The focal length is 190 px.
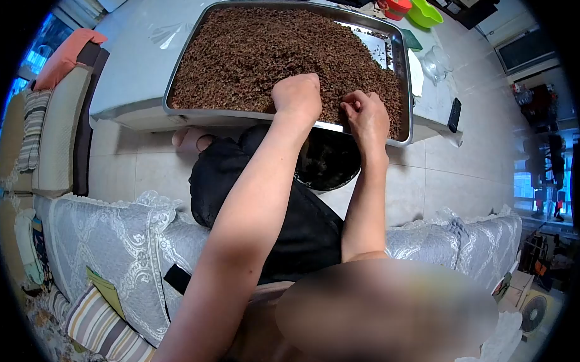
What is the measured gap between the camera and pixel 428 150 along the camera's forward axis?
2.919 ft

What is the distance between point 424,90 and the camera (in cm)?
44.8

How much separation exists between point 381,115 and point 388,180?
685mm

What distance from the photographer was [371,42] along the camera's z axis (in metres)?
0.410

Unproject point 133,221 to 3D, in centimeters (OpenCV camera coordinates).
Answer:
(-47.4, 11.9, 43.7)

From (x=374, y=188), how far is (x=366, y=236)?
9.2 cm

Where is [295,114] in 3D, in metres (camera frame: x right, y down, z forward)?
(0.008, -0.094, 0.264)

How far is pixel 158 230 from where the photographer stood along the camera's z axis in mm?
494

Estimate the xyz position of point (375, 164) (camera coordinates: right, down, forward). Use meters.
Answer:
(0.150, -0.030, 0.315)

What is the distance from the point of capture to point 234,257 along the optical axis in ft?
0.714

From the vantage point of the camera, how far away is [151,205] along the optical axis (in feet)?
1.743

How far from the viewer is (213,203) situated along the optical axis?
0.277 meters

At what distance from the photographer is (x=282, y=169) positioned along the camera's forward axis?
251mm

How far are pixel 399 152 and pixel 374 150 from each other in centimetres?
67.3

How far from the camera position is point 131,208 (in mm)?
467

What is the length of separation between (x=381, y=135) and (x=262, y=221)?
0.825 feet
